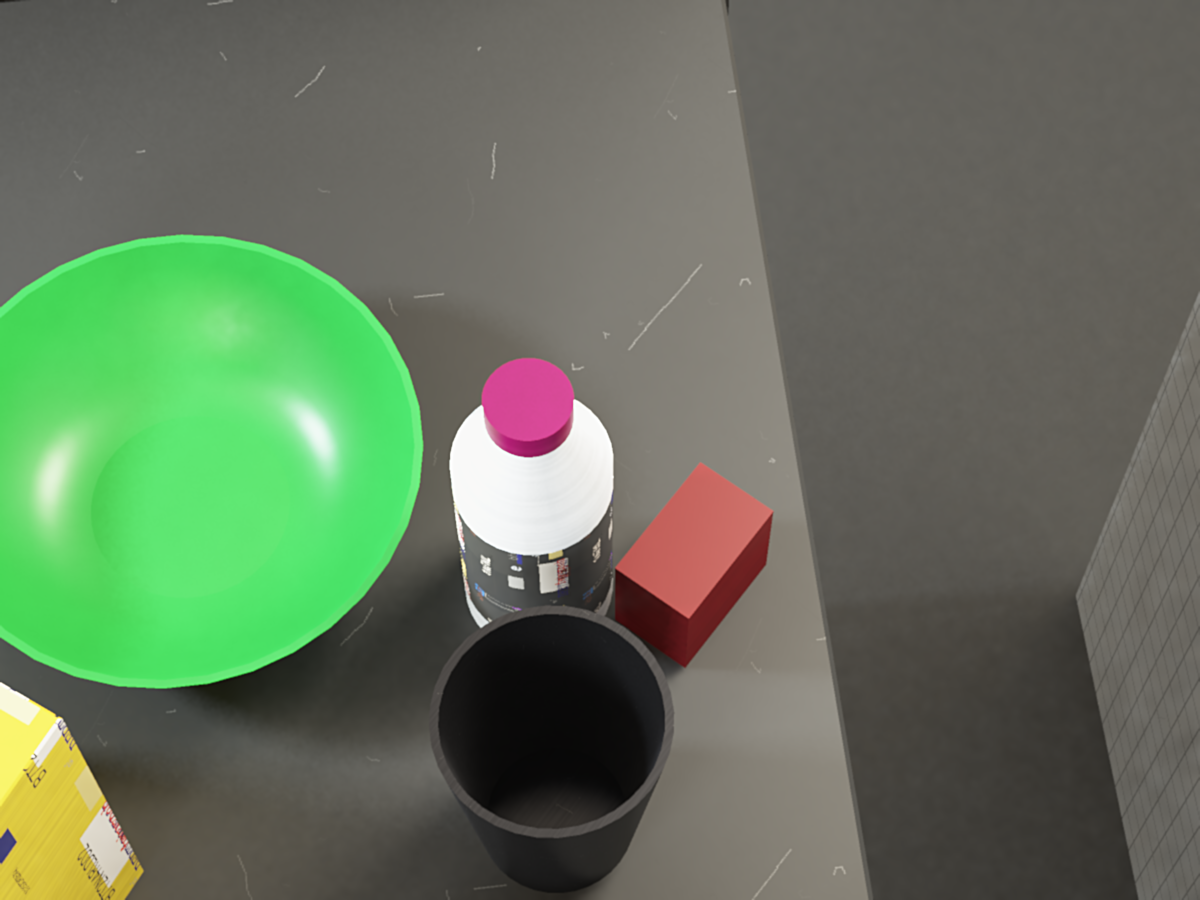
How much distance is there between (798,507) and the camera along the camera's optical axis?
1046 mm

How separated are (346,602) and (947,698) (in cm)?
100.9

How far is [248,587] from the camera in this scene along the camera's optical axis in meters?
1.028

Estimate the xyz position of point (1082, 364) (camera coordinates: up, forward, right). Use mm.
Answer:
(63, 2031, 358)

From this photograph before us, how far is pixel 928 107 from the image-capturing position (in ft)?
6.978

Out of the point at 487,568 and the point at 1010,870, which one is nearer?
the point at 487,568

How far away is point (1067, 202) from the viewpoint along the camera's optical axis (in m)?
2.090

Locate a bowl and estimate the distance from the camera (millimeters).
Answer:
(194, 460), 1051 millimeters

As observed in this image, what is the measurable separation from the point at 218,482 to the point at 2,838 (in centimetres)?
23.5

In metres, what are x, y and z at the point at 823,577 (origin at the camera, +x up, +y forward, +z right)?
(-0.091, 1.959, 0.160)

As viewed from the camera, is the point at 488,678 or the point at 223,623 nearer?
the point at 488,678

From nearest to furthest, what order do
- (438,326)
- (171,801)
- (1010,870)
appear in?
(171,801) < (438,326) < (1010,870)

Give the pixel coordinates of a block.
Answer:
(692, 564)

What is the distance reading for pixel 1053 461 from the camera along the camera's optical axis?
6.552 feet

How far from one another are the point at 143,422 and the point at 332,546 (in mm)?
94

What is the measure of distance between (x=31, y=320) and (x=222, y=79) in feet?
0.499

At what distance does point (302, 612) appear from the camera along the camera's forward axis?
1.007 meters

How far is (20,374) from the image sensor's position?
1039 millimetres

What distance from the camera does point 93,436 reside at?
1.054 meters
